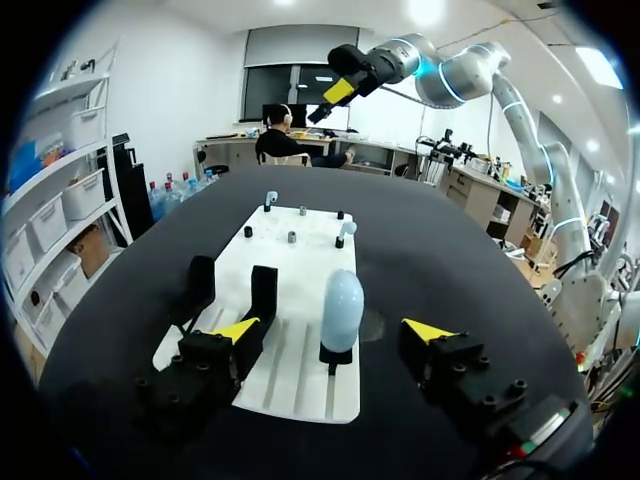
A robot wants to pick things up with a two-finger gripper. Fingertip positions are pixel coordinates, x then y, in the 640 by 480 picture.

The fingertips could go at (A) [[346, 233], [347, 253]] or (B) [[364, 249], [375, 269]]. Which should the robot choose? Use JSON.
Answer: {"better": "A", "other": "misses"}

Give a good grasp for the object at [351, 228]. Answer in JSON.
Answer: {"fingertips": [[322, 237], [367, 245]]}

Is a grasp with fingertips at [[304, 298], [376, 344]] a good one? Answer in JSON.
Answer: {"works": true}

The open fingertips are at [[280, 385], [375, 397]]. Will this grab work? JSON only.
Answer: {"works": false, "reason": "misses"}

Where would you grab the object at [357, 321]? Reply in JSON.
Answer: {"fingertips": [[304, 320], [371, 325]]}

